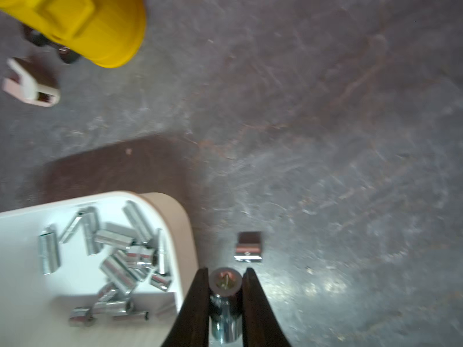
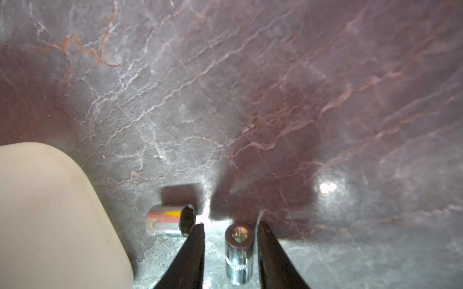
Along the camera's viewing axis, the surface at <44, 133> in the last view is 12.3 centimeters out.
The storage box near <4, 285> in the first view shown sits 21.9 centimeters from the camera.
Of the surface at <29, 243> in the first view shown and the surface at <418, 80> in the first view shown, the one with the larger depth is the surface at <29, 243> in the first view shown.
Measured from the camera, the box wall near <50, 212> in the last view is 9.2 centimeters away.
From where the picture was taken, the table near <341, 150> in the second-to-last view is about 18.5 centimeters away.
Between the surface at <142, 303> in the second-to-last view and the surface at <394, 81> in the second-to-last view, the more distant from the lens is the surface at <142, 303> in the second-to-last view.
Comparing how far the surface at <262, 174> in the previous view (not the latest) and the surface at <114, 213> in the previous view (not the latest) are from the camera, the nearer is the surface at <262, 174> in the previous view (not the latest).
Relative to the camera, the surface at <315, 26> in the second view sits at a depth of 6.4 centimeters.
